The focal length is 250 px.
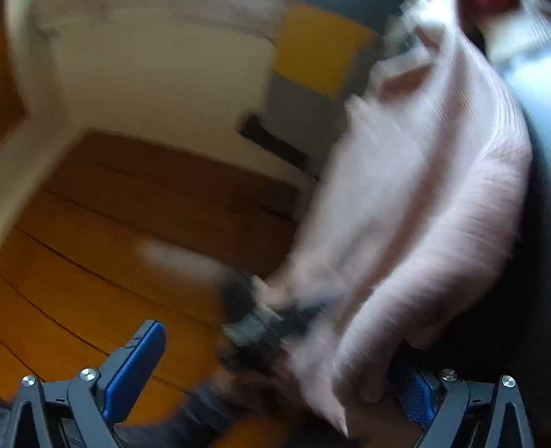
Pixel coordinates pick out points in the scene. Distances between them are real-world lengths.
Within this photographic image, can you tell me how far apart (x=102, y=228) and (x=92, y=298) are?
0.477 m

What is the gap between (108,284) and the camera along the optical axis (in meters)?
1.162

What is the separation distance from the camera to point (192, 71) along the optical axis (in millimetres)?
1209

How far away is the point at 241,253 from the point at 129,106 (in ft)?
4.590

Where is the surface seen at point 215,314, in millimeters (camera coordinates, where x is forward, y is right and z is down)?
(1227, -322, 481)

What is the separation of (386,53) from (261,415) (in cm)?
94.2

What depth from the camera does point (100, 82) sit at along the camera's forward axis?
1.279 meters

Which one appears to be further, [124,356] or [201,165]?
[201,165]

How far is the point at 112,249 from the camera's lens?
1274 millimetres

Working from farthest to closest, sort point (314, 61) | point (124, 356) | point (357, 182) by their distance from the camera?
point (314, 61) → point (357, 182) → point (124, 356)

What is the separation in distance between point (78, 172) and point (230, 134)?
1.314 metres

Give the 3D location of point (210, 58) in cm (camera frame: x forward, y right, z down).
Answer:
(113.0, -35.4, -94.7)

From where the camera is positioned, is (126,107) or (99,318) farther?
(126,107)

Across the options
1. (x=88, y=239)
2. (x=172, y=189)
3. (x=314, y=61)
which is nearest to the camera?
(x=314, y=61)

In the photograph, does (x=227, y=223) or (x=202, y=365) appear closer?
(x=202, y=365)

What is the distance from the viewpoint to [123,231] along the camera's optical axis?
1358mm

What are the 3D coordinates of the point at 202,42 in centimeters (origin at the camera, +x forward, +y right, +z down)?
(104.2, -38.6, -101.5)

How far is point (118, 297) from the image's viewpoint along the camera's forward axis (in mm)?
1137

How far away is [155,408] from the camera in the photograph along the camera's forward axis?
2.860ft

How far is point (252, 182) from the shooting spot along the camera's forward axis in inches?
69.25

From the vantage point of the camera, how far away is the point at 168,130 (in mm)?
1620

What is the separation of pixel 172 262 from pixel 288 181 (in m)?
0.986

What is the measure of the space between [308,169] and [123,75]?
1427 millimetres
